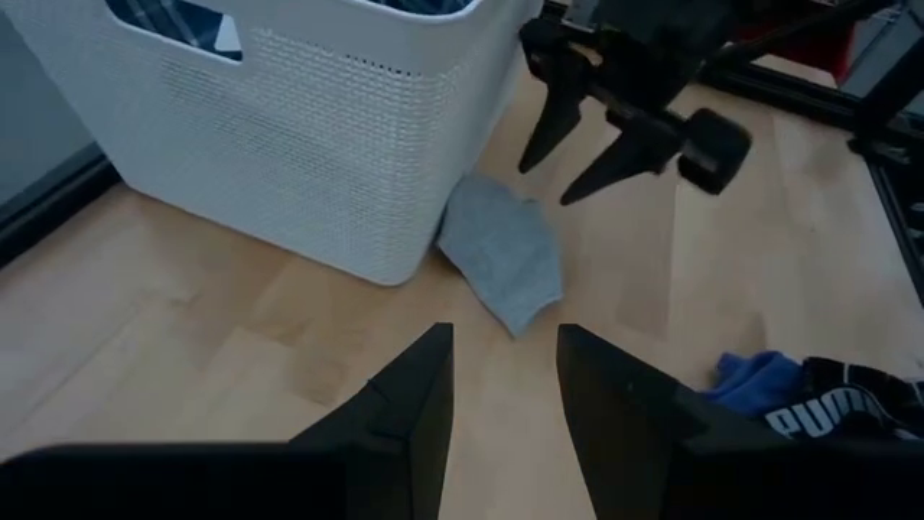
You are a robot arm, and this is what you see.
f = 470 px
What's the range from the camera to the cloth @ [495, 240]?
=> Roughly 0.375 metres.
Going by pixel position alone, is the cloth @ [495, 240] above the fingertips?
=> Yes.
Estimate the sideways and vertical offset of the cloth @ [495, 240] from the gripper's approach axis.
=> 0.013 metres to the right and 0.055 metres down.
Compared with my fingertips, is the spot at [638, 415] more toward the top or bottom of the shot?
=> Bottom.
